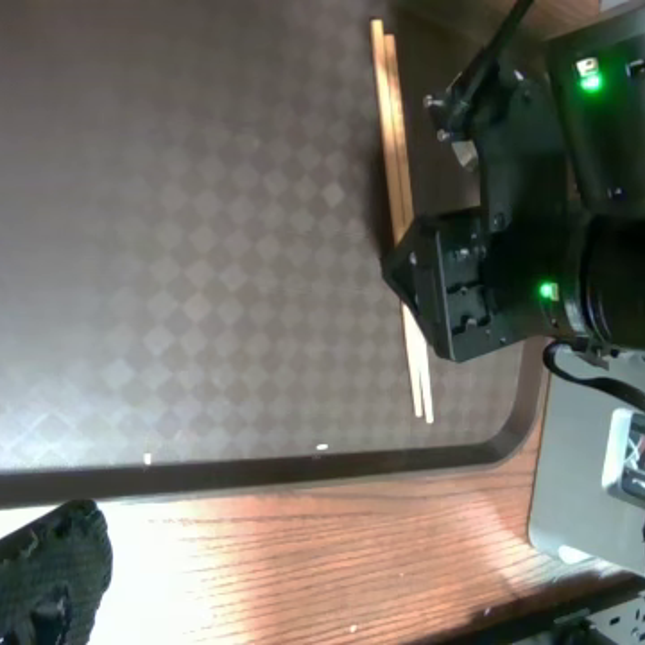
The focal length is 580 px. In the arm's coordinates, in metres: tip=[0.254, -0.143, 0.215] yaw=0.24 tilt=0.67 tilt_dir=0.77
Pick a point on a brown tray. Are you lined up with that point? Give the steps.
Brown tray: pixel (95, 298)
Going straight down, the gripper lands at: (108, 339)
Offset right in the image ≈ -0.004 m
Offset up in the image ≈ 0.020 m
Image right, in the arm's axes = (cos(yaw), sin(yaw)) = (cos(0.24), sin(0.24)) = (0.971, 0.238)
Image up, in the arm's axes = (-sin(yaw), cos(yaw)) = (-0.238, 0.971)
Move = offset right × image right + offset up × image up = -0.004 × (0.971, 0.238) + 0.020 × (-0.238, 0.971) = (-0.009, 0.018) m
New position = tip + move = (0.254, -0.143) + (-0.009, 0.018) = (0.245, -0.125) m
Length of the move = √((-0.009)² + 0.018²) = 0.02012 m
Lined up (within 0.02 m)? 0.02012 ≥ 0.02, so no
